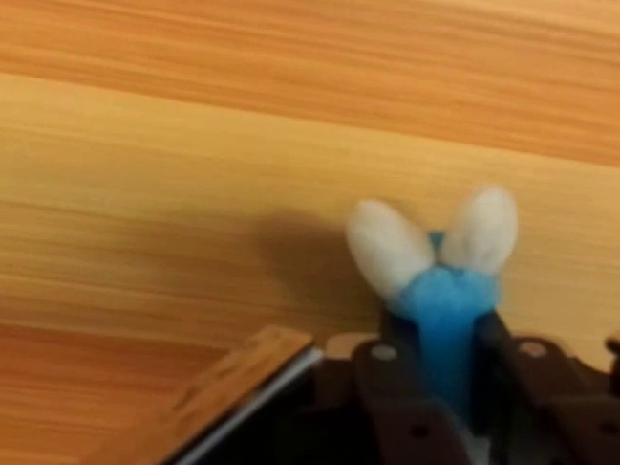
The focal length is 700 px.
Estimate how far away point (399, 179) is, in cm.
19.1
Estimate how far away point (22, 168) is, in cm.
18.4
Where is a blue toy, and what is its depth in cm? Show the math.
Location: (431, 270)
Edge pixels: (360, 270), (495, 307)
Size in the image = √((495 - 360)² + (307 - 270)²) = 140 px
True size ≈ 3.1 cm
Distance from the camera = focal length · true size / size in the image = 700 · 3.1 / 140 = 15.5 cm
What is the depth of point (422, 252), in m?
0.157
